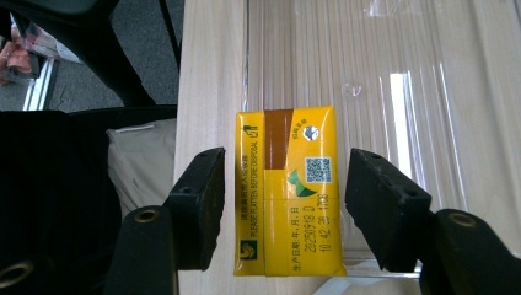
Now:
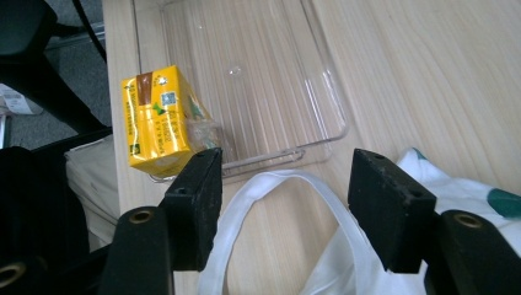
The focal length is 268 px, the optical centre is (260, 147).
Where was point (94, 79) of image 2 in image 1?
[144, 37]
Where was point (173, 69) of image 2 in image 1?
[330, 114]
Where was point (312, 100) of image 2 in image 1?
[455, 155]
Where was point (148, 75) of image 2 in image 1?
[284, 114]
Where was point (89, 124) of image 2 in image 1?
[137, 97]
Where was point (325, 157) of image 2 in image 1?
hidden
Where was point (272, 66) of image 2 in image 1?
[402, 93]
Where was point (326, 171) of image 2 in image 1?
hidden
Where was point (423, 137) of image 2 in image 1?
out of view
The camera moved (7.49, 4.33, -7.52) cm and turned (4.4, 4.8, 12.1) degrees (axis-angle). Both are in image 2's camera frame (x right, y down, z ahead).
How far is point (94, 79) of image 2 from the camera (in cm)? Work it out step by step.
Match in image 1: (144, 37)
Lens distortion: small
Corrected for the turn = (144, 37) rotated by (-4.4, -4.8, -12.1) degrees = (101, 85)
Shift in x = 101 - 94 = 7 px, too small to triangulate
Depth by eye ≈ 106.7 cm
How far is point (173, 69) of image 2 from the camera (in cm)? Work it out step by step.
Match in image 1: (330, 114)
Lens distortion: small
Corrected for the turn = (330, 114) rotated by (-4.4, -4.8, -12.1) degrees = (300, 124)
Shift in x = 300 - 173 = 127 px
Pixels from centre = 300 - 260 = 40 px
Depth = (focal length · move right - pixels from centre · move ahead) / shift = (268 · 7.49 - 40 · (-7.52)) / 127 = (2007.32 - (-300.8)) / 127 = 2308.12 / 127 = 18.2 cm
